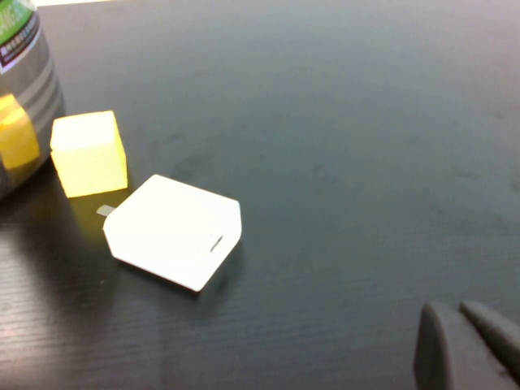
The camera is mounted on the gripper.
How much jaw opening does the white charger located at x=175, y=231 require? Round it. 0.06 m.
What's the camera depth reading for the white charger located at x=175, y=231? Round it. 0.22 m.
